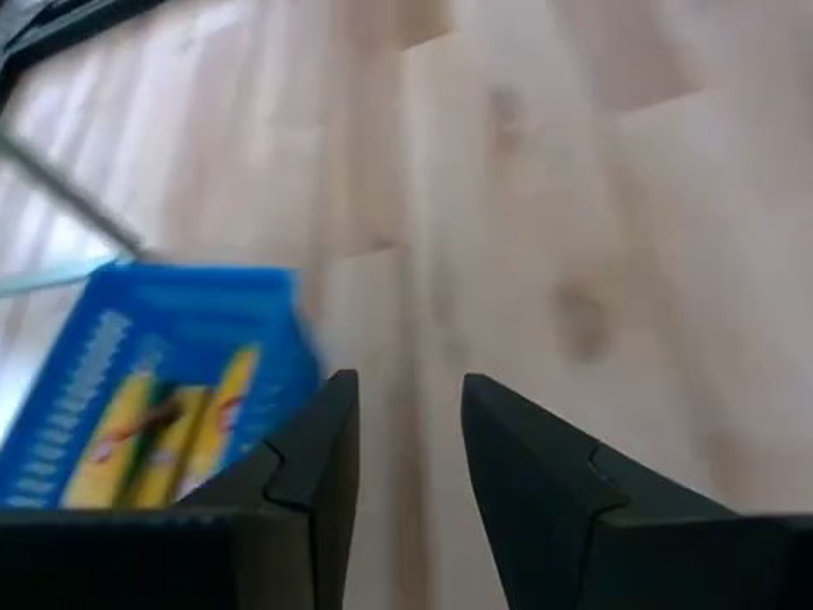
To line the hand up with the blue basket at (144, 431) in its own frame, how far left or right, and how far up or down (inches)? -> left: 3.9 inches and down: 2.7 inches
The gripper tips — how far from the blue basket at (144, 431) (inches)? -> about 6.2 inches
